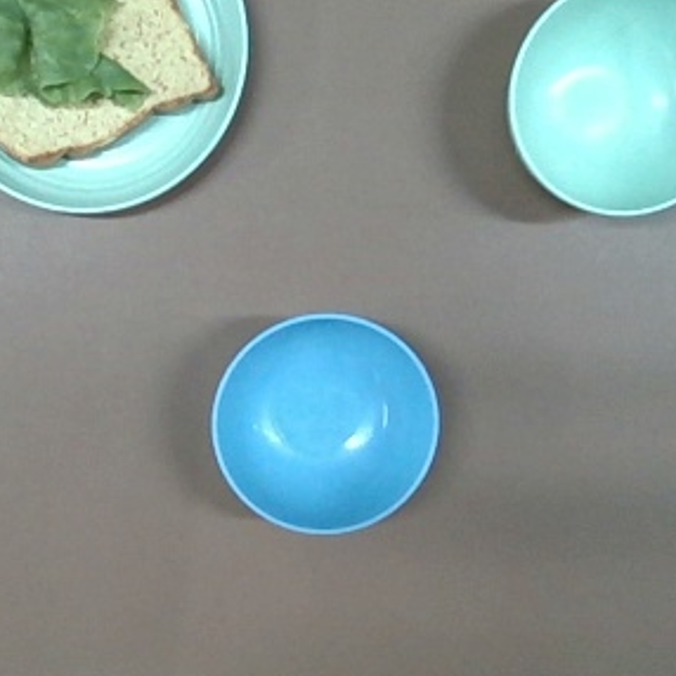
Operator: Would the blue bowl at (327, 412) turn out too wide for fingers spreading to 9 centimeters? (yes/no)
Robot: Yes
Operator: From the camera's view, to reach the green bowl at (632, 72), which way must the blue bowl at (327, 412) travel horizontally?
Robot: Right
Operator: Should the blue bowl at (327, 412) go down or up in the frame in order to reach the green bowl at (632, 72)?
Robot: Up
